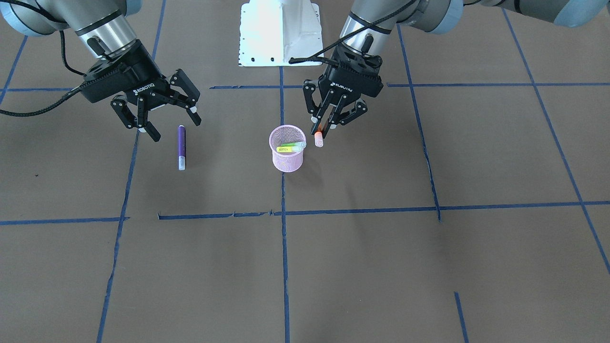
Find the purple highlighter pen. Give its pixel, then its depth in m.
(182, 141), 0.896 m
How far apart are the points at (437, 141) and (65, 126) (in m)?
1.04
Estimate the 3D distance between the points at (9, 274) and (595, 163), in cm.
152.9
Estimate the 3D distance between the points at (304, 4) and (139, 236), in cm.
78.3
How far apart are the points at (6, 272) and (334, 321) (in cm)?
75.4
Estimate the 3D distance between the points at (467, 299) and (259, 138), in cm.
65.6
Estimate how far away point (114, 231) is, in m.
0.80
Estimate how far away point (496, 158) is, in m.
0.93
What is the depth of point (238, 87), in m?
0.98
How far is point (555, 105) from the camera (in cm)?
101.5
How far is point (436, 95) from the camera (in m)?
1.01
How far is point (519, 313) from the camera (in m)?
0.76
